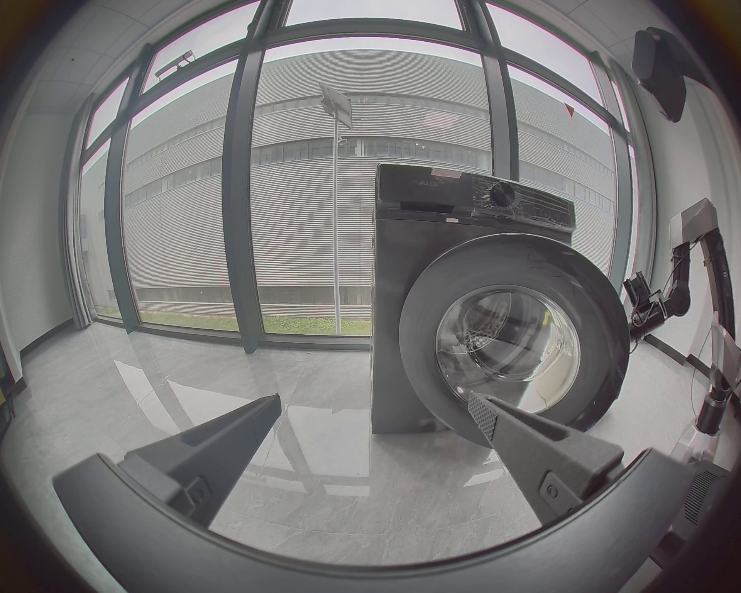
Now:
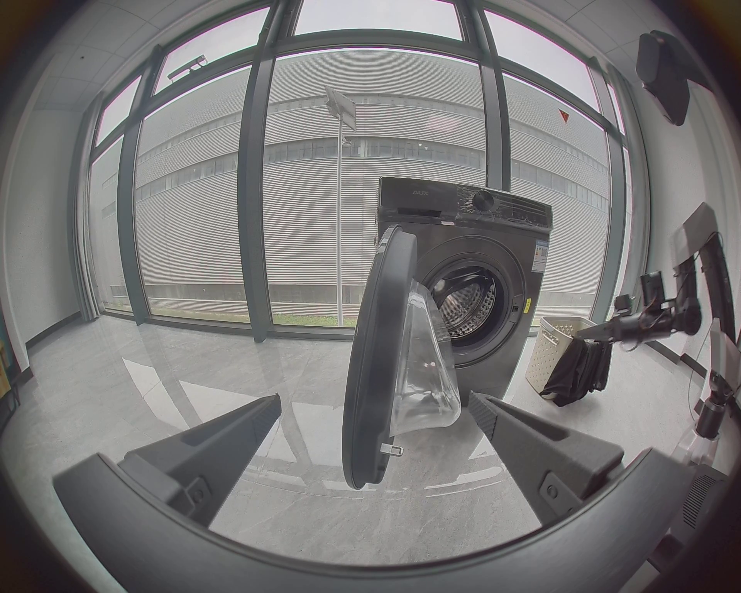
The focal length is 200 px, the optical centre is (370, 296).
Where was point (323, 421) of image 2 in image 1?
[317, 446]
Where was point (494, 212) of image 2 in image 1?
[516, 209]
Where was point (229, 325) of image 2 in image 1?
[219, 334]
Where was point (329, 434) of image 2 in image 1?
[324, 461]
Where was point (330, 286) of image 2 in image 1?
[325, 292]
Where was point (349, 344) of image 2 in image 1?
[345, 355]
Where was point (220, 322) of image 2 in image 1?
[210, 330]
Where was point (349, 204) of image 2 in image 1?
[345, 204]
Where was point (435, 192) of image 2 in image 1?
[447, 183]
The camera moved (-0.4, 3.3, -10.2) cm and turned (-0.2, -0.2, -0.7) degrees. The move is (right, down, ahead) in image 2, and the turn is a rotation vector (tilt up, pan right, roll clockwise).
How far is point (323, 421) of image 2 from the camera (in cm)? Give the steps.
In image 1: (317, 446)
Lens distortion: too large to triangulate
Depth by eye ≈ 68.9 cm
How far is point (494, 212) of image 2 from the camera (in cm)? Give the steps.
In image 1: (516, 209)
Lens distortion: too large to triangulate
Depth by eye ≈ 49.0 cm
